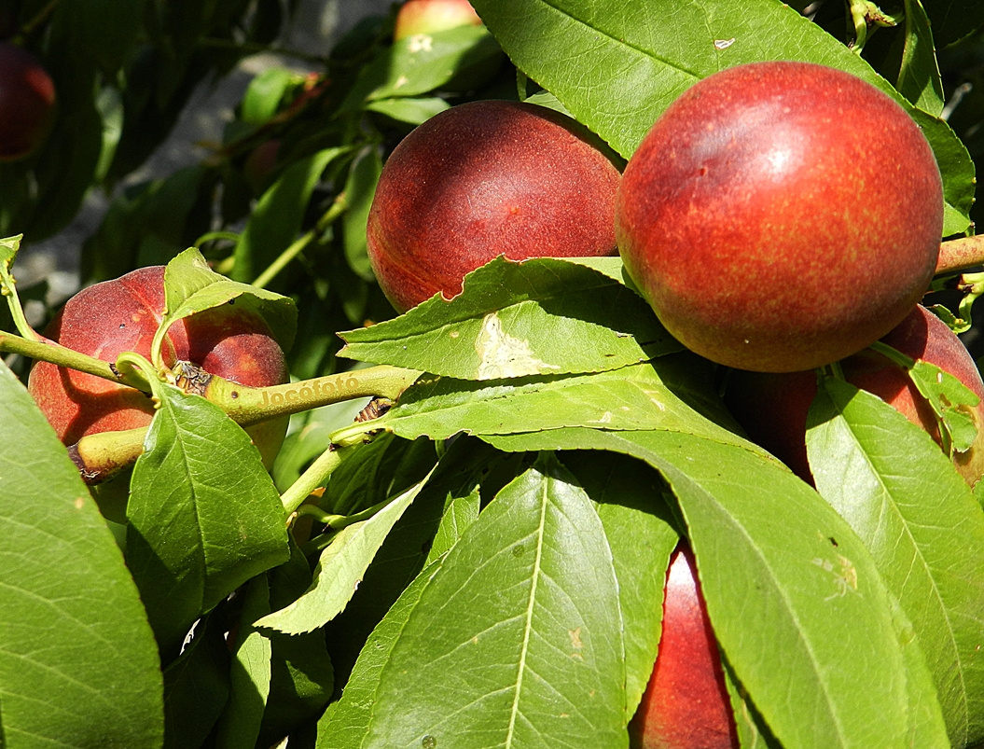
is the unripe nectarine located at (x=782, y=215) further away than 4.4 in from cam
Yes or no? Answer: Yes.
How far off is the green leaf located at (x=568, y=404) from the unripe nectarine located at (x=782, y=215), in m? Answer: Approximately 0.057 m.
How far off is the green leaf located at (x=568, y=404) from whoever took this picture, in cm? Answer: Somewhere near 29.5 cm.
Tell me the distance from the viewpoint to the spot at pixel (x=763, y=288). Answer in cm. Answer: Roughly 27.8 cm from the viewpoint.
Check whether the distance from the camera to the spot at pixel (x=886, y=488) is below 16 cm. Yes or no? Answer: No.
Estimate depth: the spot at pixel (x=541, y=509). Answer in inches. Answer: I'd estimate 11.5 in.
